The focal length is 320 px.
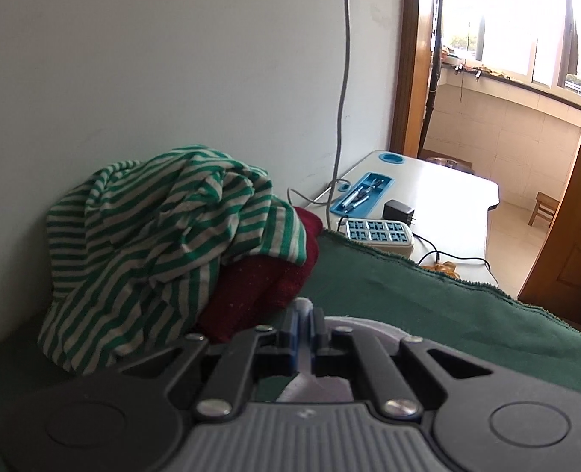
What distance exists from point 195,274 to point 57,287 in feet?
0.574

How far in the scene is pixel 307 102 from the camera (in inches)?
26.60

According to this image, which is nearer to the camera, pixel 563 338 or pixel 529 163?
pixel 563 338

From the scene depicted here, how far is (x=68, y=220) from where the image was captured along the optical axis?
0.294 metres

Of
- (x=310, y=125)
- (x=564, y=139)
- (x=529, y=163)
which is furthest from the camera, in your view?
(x=529, y=163)

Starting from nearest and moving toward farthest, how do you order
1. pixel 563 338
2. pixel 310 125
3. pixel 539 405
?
pixel 539 405, pixel 563 338, pixel 310 125

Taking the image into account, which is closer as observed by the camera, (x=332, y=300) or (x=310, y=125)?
(x=332, y=300)

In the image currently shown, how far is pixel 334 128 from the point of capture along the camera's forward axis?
81.9 centimetres

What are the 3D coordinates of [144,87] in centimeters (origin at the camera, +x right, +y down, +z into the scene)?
(-19.4, -19.4, 35.5)

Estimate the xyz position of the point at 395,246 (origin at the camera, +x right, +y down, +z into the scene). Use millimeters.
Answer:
(198, 20, 577)

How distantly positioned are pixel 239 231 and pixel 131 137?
0.210 m

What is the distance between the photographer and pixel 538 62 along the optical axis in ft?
4.641

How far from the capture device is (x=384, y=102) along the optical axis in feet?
3.454

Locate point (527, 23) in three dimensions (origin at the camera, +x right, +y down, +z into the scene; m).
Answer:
(1.566, -1.447, 1.308)

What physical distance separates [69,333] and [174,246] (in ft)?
0.481

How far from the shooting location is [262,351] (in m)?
0.091

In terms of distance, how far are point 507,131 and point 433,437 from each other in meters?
2.460

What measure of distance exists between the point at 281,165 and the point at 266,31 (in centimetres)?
28.7

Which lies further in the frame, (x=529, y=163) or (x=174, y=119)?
(x=529, y=163)

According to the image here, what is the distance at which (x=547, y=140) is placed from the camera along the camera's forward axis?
5.367ft

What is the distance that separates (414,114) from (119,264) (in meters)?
1.268

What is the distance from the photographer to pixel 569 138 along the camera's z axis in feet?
4.949

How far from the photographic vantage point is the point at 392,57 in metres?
0.980
